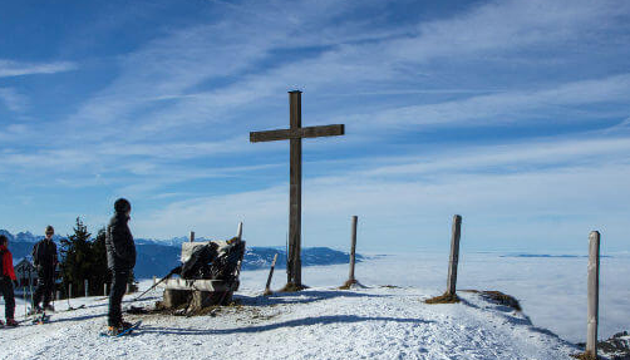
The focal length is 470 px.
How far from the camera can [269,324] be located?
9.81m

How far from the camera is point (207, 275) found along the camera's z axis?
12.2 m

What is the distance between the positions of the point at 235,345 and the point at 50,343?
358cm

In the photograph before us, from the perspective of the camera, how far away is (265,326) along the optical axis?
9.62 meters

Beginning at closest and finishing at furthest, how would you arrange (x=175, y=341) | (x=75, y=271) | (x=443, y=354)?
(x=443, y=354) → (x=175, y=341) → (x=75, y=271)

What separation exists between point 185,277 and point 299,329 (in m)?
4.31

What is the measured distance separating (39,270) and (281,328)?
886 centimetres

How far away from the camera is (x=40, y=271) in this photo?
14.1 meters

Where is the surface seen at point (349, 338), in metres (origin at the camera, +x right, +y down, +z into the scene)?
(0.60, 2.74, 8.00)

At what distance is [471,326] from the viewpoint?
9.13m

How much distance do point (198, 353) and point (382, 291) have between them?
848 centimetres

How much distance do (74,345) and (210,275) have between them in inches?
157

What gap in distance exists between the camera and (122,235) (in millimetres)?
9584

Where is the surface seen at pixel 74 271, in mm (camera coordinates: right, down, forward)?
(-20325, 7820, 39939)

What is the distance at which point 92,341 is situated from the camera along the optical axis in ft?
29.0

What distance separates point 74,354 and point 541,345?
28.0 ft

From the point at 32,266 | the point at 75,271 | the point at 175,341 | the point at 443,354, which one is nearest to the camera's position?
the point at 443,354

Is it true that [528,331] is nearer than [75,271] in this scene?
Yes

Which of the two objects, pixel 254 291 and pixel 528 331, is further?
pixel 254 291

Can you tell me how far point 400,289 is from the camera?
16.7m

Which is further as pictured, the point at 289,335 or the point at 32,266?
the point at 32,266

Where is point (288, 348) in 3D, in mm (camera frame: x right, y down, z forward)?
(-458, 2874, 7899)

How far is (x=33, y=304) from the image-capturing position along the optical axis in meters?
14.1
